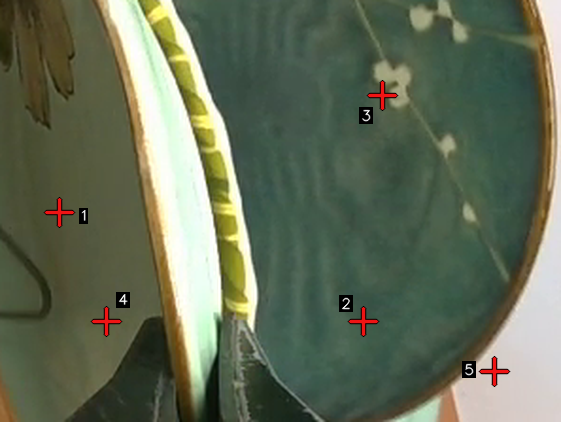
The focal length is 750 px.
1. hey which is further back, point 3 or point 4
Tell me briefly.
Point 3 is the more distant one.
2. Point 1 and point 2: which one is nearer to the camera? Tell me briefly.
The closer one is point 1.
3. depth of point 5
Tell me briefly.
It's about 25.4 inches away.
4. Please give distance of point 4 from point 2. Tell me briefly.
Roughly 3.2 inches in a straight line.
